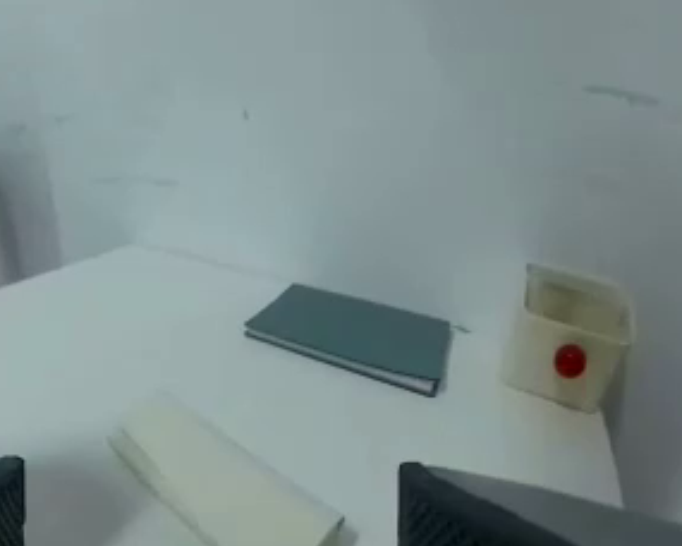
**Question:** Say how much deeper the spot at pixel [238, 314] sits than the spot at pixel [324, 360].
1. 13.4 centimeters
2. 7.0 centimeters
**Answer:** 2

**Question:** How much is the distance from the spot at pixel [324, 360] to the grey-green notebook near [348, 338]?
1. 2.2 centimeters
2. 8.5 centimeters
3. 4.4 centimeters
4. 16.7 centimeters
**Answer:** 3

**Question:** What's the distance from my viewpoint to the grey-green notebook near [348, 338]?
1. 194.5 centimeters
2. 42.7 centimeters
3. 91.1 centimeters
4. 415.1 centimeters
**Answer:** 2

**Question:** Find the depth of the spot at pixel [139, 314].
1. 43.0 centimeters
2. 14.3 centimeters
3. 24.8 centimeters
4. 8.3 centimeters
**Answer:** 1

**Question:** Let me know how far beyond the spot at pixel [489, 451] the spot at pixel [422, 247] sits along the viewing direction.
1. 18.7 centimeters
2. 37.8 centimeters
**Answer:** 1

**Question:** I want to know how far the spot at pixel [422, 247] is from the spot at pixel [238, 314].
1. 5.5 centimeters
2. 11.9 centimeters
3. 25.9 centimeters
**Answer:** 3

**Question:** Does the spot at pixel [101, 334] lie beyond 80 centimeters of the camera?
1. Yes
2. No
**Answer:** 2

